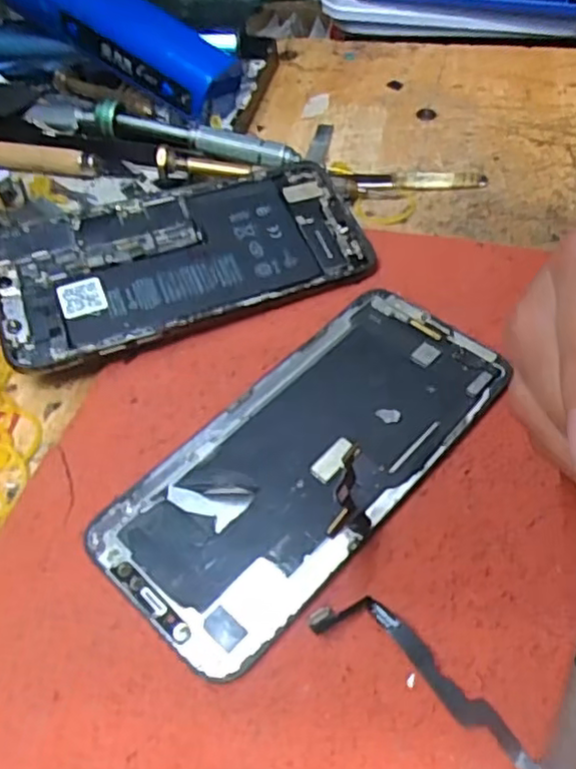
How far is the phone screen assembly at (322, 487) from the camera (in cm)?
22.2
